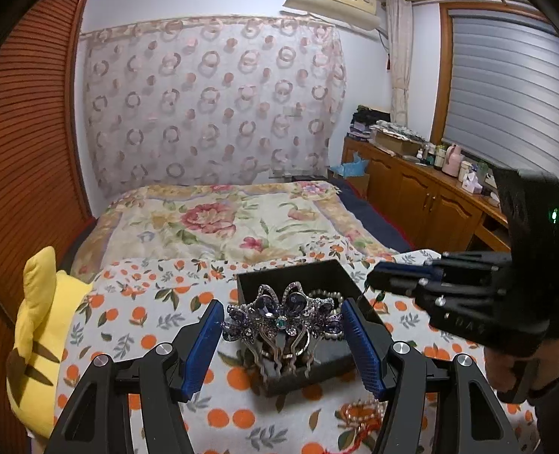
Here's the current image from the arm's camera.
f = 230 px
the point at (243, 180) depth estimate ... 207 centimetres.
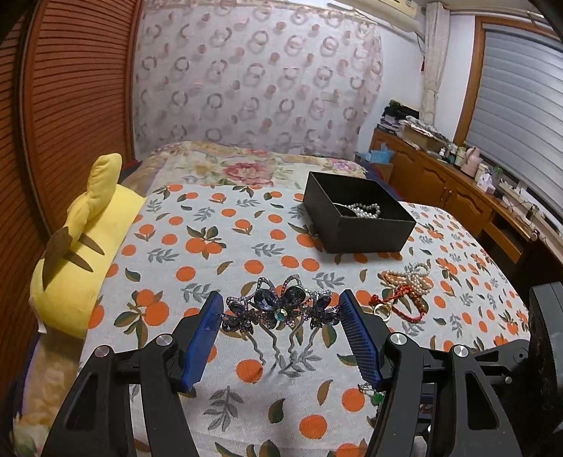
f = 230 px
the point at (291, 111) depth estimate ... 191 centimetres.
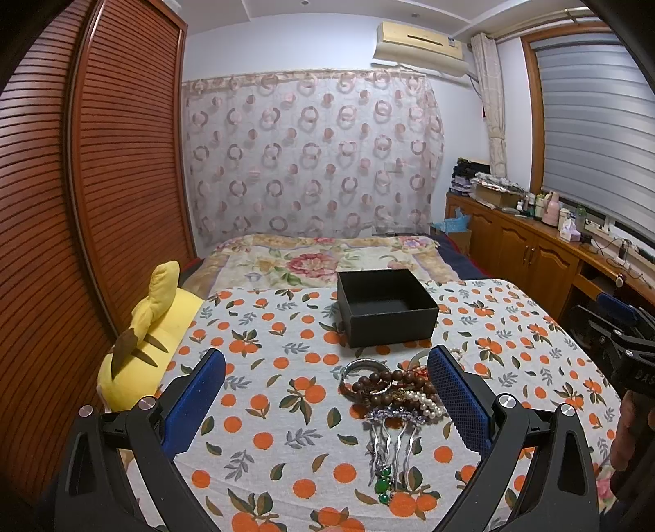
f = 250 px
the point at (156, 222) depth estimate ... 88 centimetres.
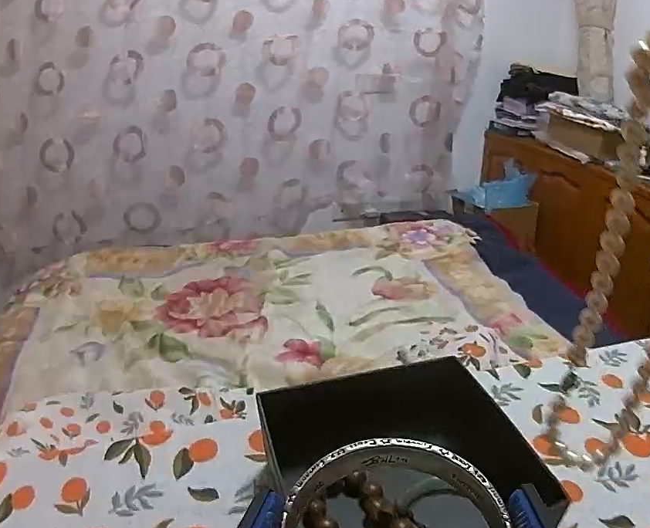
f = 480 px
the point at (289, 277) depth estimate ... 119 centimetres.
